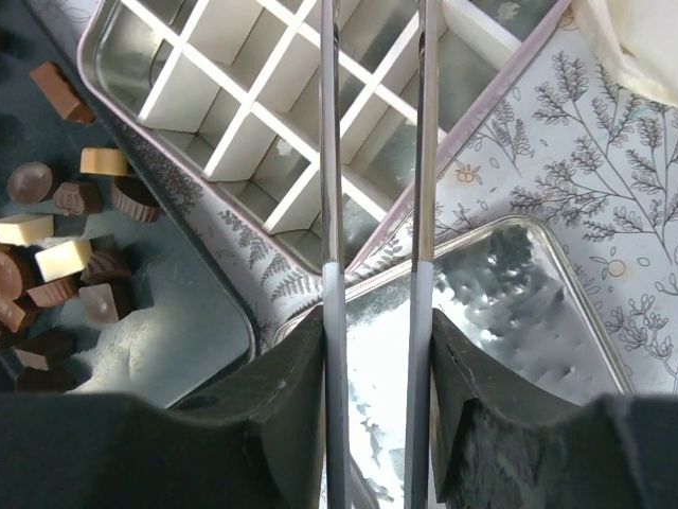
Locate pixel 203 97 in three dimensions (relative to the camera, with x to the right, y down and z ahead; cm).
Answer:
(-7.7, -9.0, 27.1)

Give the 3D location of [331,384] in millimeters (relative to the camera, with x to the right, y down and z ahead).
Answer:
(-2, 33, 116)

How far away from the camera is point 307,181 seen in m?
0.22

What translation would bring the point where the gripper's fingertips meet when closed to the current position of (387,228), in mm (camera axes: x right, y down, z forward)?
(10, -32, 70)

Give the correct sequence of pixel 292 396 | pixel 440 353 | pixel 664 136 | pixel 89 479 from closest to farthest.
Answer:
1. pixel 89 479
2. pixel 292 396
3. pixel 440 353
4. pixel 664 136

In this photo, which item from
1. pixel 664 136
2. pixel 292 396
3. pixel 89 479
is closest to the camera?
pixel 89 479

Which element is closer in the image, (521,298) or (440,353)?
(440,353)

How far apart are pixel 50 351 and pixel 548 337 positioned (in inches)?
13.29

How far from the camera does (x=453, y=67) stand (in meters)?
0.24

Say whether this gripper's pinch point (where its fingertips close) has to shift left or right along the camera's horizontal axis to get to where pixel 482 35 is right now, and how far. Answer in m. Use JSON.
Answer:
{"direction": "right", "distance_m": 0.050}

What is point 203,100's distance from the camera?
0.894ft

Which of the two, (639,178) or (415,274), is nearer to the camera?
(415,274)

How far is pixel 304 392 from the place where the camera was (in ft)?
0.31

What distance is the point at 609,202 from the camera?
0.23 metres

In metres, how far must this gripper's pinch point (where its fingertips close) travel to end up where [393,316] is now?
0.13

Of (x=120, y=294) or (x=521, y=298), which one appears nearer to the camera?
(x=521, y=298)

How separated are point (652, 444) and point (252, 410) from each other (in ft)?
0.17

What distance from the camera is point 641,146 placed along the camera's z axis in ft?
0.72

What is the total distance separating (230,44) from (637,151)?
0.739ft

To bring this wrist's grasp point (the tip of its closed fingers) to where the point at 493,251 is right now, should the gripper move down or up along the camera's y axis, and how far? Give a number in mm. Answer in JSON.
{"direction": "up", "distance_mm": 22}

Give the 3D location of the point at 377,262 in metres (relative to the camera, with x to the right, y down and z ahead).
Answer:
(0.024, 0.005, 0.275)

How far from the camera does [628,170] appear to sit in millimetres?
223

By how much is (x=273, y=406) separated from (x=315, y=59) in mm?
218

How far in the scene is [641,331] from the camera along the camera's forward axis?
234mm

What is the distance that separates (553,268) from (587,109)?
85mm

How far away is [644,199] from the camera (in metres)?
0.22

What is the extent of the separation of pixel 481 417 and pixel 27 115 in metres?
0.38
